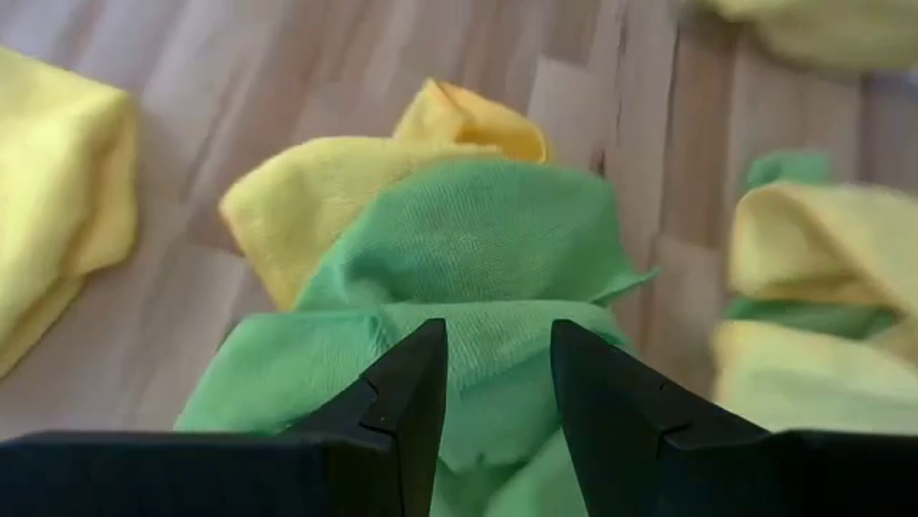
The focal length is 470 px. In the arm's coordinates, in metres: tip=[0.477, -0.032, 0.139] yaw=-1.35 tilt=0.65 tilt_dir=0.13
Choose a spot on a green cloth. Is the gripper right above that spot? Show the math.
Green cloth: at (852, 322)
Going straight down, the gripper lands at: (476, 367)
Error right in the picture ≈ 0.184 m
Error up in the picture ≈ 0.023 m
Picture right, in the arm's axes = (cos(yaw), sin(yaw)) = (cos(-1.35), sin(-1.35)) = (0.219, -0.976)
Picture up, in the arm's axes = (-sin(yaw), cos(yaw)) = (0.976, 0.219)
Move = error right * picture right + error up * picture up = 0.184 * (0.219, -0.976) + 0.023 * (0.976, 0.219) = (0.063, -0.175) m
New position = tip + move = (0.477, -0.032) + (0.063, -0.175) = (0.540, -0.207) m
Distance to move = sqrt(0.063^2 + (-0.175)^2) = 0.186 m
Lined up (within 0.02 m)? 0.186 >= 0.02, so no
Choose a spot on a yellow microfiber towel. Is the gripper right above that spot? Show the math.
Yellow microfiber towel: at (855, 35)
Going straight down, the gripper lands at: (476, 367)
Error right in the picture ≈ 0.242 m
Error up in the picture ≈ 0.205 m
Picture right, in the arm's axes = (cos(yaw), sin(yaw)) = (cos(-1.35), sin(-1.35)) = (0.219, -0.976)
Picture up, in the arm's axes = (-sin(yaw), cos(yaw)) = (0.976, 0.219)
Move = error right * picture right + error up * picture up = 0.242 * (0.219, -0.976) + 0.205 * (0.976, 0.219) = (0.253, -0.191) m
New position = tip + move = (0.477, -0.032) + (0.253, -0.191) = (0.730, -0.223) m
Distance to move = sqrt(0.253^2 + (-0.191)^2) = 0.317 m
Lined up (within 0.02 m)? 0.317 >= 0.02, so no
